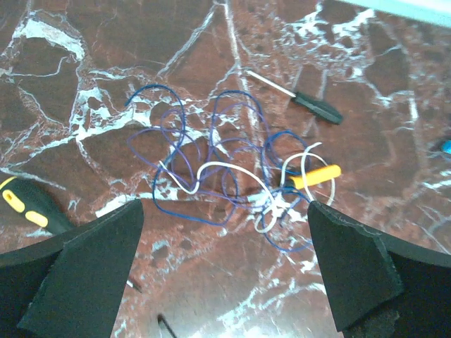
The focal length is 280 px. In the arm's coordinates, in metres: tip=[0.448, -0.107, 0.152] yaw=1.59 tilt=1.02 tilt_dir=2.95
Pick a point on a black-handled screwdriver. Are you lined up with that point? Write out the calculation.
Black-handled screwdriver: at (317, 108)
Going straight down, the gripper lands at: (173, 201)
Gap right in the picture ≈ 0.178 m
Gap up in the picture ≈ 0.118 m
Picture right, in the arm's axes = (cos(yaw), sin(yaw)) = (cos(1.59), sin(1.59)) = (-0.019, 1.000)
Picture up, in the arm's axes = (-sin(yaw), cos(yaw)) = (-1.000, -0.019)
Move = gap right × picture right + gap up × picture up = 0.178 × (-0.019, 1.000) + 0.118 × (-1.000, -0.019) = (-0.121, 0.176) m
Goal = tip + move = (0.448, -0.107) + (-0.121, 0.176) = (0.327, 0.069) m
Length of the move = √((-0.121)² + 0.176²) = 0.214 m
Lined up (within 0.02 m)? 0.214 ≥ 0.02, so no
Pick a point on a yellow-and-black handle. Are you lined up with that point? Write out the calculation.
Yellow-and-black handle: at (21, 204)
Going straight down, the gripper lands at: (173, 201)
Gap right in the picture ≈ -0.132 m
Gap up in the picture ≈ -0.001 m
Picture right, in the arm's axes = (cos(yaw), sin(yaw)) = (cos(1.59), sin(1.59)) = (-0.019, 1.000)
Picture up, in the arm's axes = (-sin(yaw), cos(yaw)) = (-1.000, -0.019)
Move = gap right × picture right + gap up × picture up = -0.132 × (-0.019, 1.000) + (-0.001) × (-1.000, -0.019) = (0.004, -0.132) m
Goal = tip + move = (0.448, -0.107) + (0.004, -0.132) = (0.452, -0.239) m
Length of the move = √(0.004² + (-0.132)²) = 0.132 m
Lined up (within 0.02 m)? 0.132 ≥ 0.02, so no
